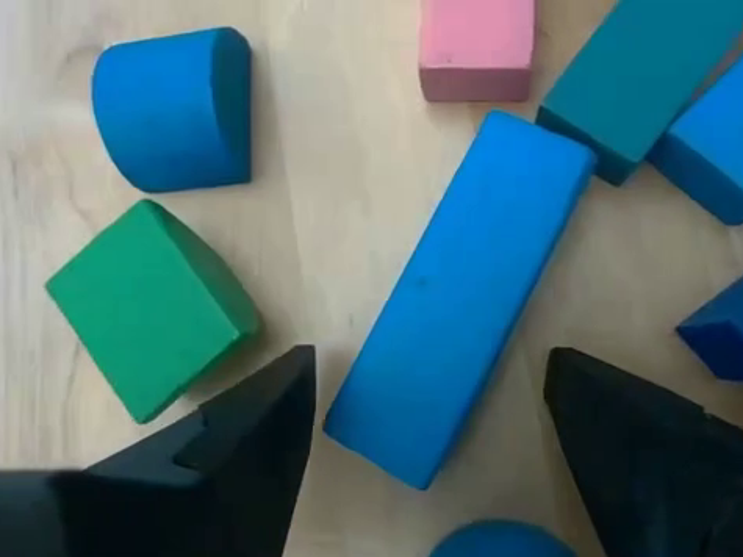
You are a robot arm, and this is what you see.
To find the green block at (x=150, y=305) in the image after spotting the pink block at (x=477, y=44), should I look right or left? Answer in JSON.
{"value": "left"}

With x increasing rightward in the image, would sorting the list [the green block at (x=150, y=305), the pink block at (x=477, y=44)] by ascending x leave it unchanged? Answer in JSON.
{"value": "yes"}

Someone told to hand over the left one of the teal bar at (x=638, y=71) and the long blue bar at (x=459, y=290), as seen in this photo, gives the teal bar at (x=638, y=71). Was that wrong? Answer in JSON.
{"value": "yes"}

